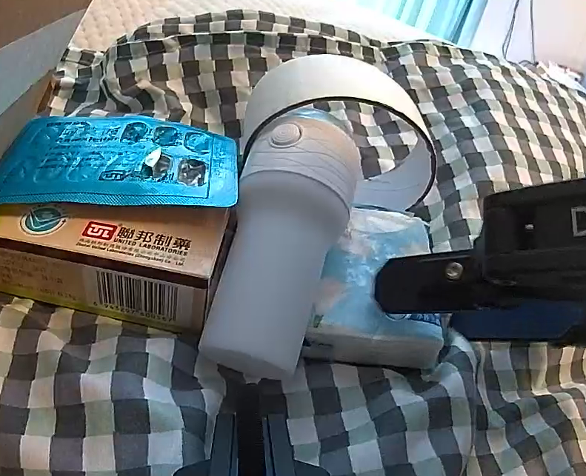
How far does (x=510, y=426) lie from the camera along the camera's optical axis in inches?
6.29

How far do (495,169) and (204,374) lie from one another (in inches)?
6.96

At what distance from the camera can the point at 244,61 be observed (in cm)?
24.9

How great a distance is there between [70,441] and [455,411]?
12.9 cm

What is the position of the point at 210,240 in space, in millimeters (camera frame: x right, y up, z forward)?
(-28, -1, 155)

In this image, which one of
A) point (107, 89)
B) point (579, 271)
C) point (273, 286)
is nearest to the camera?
point (579, 271)

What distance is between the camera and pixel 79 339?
14.4 centimetres

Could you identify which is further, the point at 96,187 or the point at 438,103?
the point at 438,103

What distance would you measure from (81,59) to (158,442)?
0.236 m

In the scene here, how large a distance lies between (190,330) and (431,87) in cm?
19.6

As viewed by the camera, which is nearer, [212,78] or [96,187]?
[96,187]

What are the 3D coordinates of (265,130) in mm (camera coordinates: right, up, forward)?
(-10, 41, 169)

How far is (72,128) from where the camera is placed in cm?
18.1

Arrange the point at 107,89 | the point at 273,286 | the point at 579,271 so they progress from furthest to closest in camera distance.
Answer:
the point at 107,89, the point at 273,286, the point at 579,271

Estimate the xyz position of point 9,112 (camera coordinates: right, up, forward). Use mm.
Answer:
(-104, 51, 145)

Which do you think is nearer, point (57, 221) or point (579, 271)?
point (579, 271)

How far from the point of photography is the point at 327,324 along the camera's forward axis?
156 mm

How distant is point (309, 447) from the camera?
0.455 ft

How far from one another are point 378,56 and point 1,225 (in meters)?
0.228

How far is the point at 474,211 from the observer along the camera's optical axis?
0.691 feet

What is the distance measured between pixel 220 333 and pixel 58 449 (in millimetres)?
62

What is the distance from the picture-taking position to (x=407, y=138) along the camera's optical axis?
0.761ft

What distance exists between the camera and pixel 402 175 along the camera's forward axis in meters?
0.207
